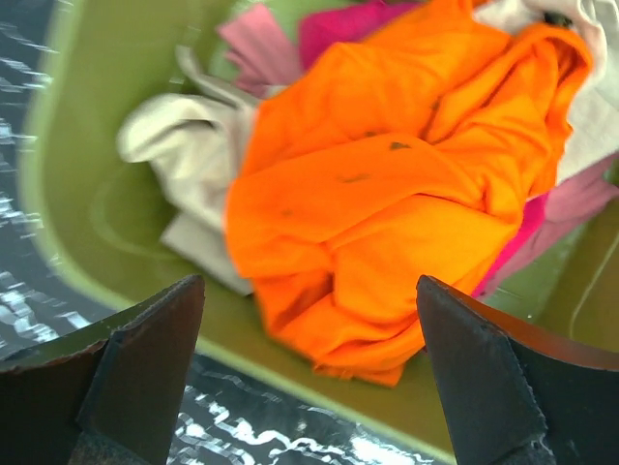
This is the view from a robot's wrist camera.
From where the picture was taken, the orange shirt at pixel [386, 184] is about 8 in away.
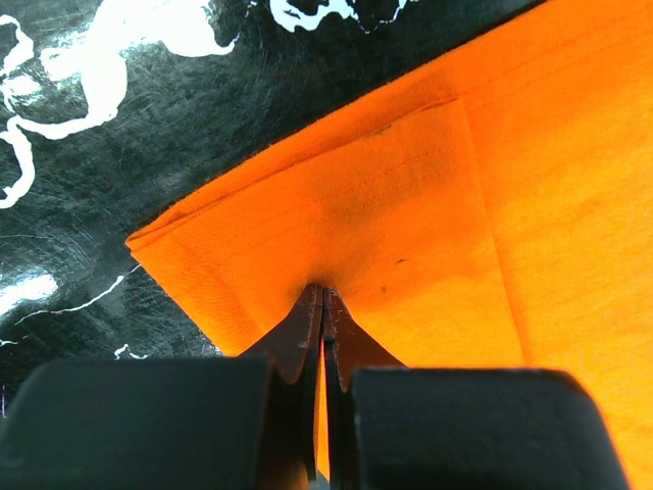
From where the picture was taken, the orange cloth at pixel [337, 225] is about 5 in away.
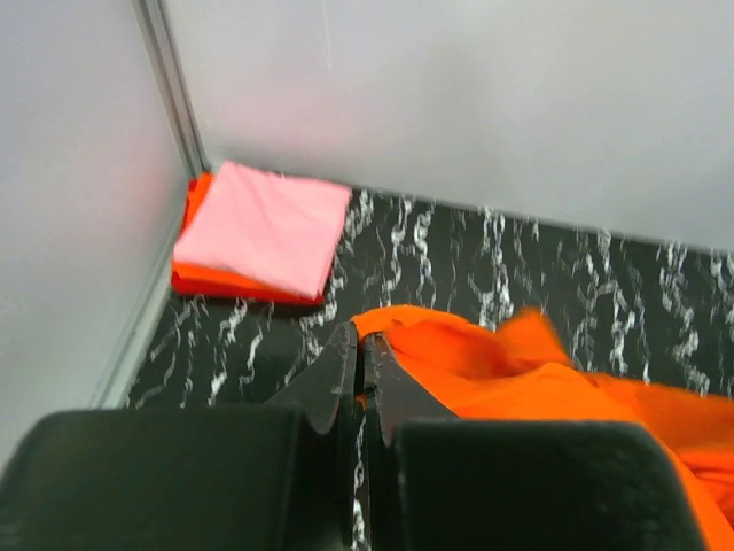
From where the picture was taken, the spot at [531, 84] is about 24 in away.
